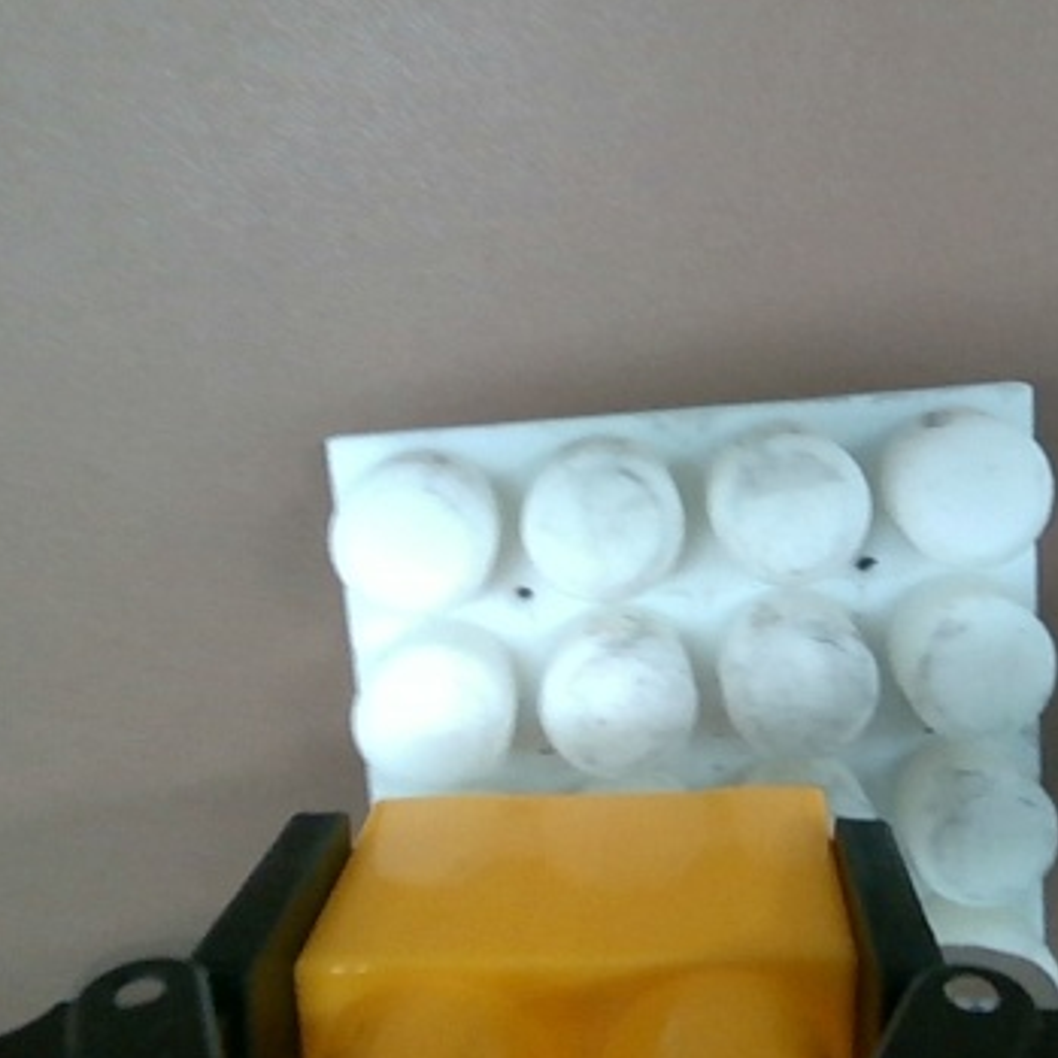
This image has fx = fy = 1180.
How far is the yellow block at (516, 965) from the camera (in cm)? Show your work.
Physical size ~ 5.9 cm
Opposite edges: (298, 965), (853, 965)
Size in pixels = 853 - 298 = 555 px
Distance = focal length * physical size / size in pixels = 1180 * 5.9 / 555 = 12.5 cm
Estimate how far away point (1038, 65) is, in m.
0.213
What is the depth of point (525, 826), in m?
0.149
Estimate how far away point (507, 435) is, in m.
0.213
